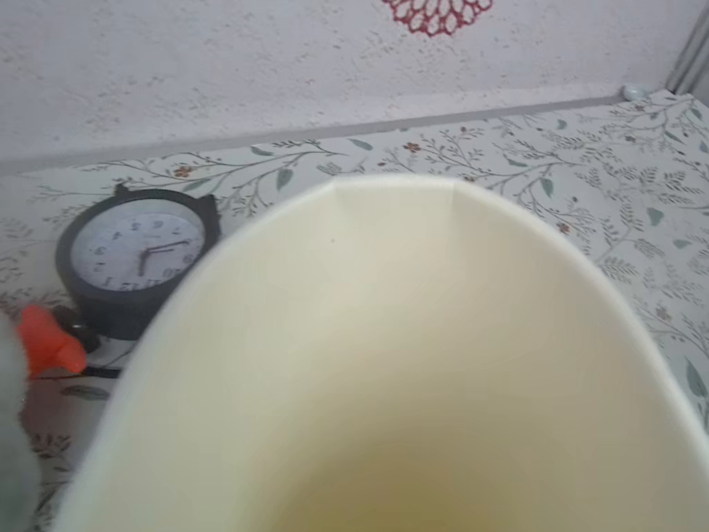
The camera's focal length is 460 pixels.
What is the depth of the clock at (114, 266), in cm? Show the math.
Actual span ≈ 10.2 cm
Opposite edges: (77, 312), (177, 191)
Apparent span = √((177 - 77)² + (312 - 191)²) = 157 px
Depth = focal length × actual span / apparent span = 460 × 10.2 / 157 = 29.9 cm
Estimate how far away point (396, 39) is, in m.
0.507
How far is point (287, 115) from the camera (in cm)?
51.2
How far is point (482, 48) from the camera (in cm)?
55.8
